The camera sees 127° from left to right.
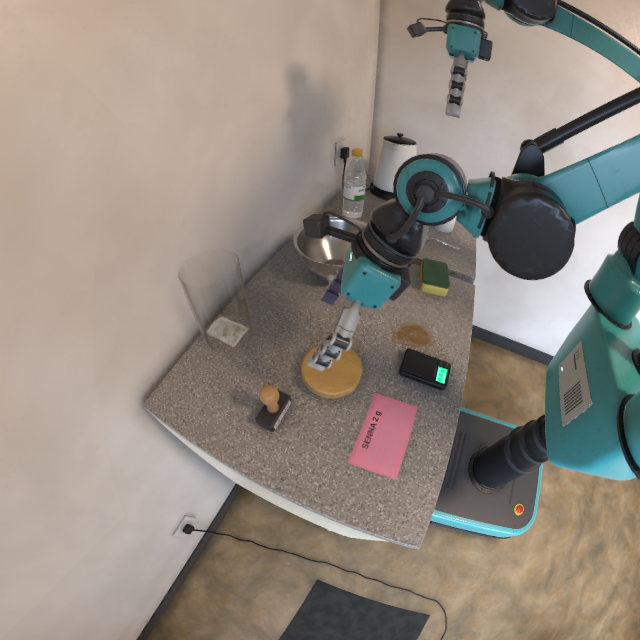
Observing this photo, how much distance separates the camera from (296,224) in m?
0.789

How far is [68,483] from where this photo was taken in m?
0.292

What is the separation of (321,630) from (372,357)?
1.117 m

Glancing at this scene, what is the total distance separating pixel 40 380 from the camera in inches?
9.55

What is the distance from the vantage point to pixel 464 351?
1.700ft

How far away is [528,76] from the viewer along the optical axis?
23.93 inches

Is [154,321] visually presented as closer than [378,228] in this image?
No

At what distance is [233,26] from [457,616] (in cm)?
186.1

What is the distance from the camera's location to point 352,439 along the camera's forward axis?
1.341 feet

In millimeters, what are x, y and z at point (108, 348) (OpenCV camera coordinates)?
(-314, 42, 349)

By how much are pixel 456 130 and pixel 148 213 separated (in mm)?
1178

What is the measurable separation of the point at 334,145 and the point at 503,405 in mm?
1475

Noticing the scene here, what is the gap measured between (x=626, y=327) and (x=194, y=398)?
0.931 metres

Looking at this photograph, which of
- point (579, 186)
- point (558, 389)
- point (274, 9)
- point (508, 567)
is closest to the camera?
point (579, 186)

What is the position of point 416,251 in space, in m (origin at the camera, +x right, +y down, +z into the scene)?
(0.096, -0.068, 0.271)

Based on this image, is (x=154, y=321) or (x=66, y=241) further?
(x=154, y=321)

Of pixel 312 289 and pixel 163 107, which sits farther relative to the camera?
pixel 312 289

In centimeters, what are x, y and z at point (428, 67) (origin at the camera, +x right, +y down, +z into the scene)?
(43.0, -100.0, 77.9)

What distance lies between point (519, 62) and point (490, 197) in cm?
112.8

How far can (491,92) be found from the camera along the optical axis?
29.02 inches

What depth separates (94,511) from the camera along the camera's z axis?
346mm

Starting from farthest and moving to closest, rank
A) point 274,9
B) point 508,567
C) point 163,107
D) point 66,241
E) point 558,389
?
1. point 508,567
2. point 558,389
3. point 274,9
4. point 163,107
5. point 66,241

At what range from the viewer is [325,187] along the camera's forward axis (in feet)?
2.875
